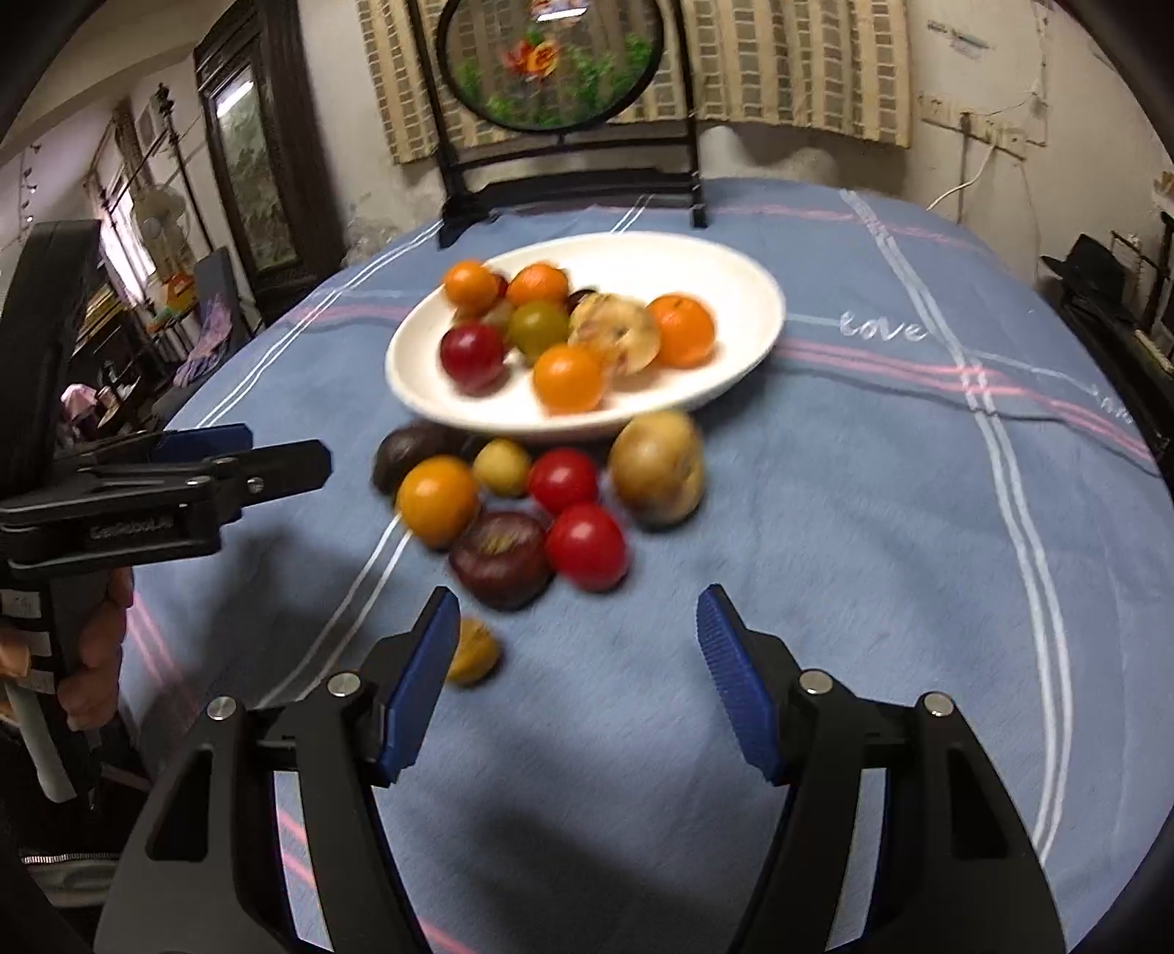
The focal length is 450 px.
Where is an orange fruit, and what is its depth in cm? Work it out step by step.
Location: (569, 382)
Edges: (531, 378), (604, 378)
Size in pixels = 604 - 531 = 73 px
Real size ≈ 3.5 cm
Distance from the camera = focal length * real size / size in pixels = 450 * 3.5 / 73 = 21.6 cm
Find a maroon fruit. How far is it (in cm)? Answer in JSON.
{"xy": [470, 349], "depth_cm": 24.1}
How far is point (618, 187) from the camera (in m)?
0.501
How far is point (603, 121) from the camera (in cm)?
43.8
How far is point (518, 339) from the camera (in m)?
0.253
